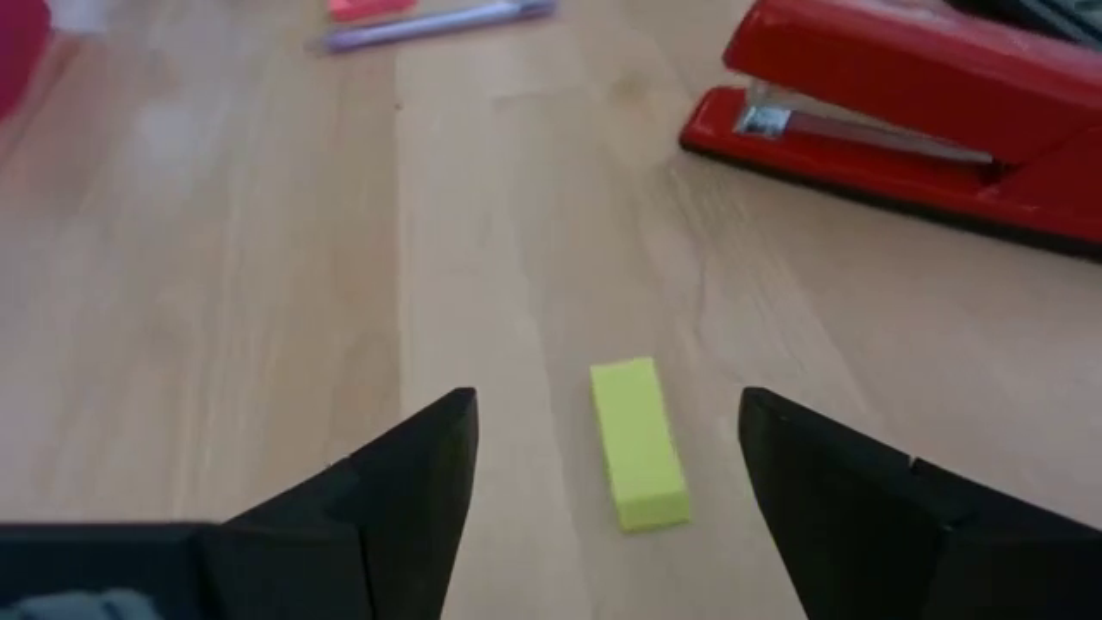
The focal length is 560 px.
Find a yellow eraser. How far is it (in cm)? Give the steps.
Position in the image: (637, 441)
Edge pixels: (620, 362), (657, 527)
Apparent size = √((657 - 620)² + (527 - 362)²) = 169 px
True size ≈ 4.9 cm
Distance = focal length × true size / apparent size = 560 × 4.9 / 169 = 16.2 cm
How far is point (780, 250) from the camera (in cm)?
20.5
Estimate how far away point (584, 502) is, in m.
0.154
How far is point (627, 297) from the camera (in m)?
0.196
